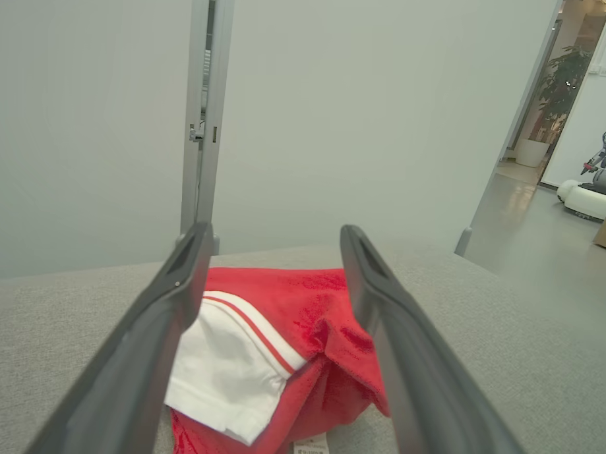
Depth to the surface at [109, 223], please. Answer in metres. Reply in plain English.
The distance from the camera to the surface at [109, 223] comes out to 0.650 m.

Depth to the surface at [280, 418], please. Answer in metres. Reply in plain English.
The distance from the camera to the surface at [280, 418] comes out to 0.193 m.

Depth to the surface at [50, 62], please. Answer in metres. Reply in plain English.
The distance from the camera to the surface at [50, 62] comes out to 0.487 m.

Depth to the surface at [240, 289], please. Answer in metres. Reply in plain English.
The distance from the camera to the surface at [240, 289] comes out to 0.256 m.

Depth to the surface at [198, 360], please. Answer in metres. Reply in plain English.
The distance from the camera to the surface at [198, 360] comes out to 0.227 m.

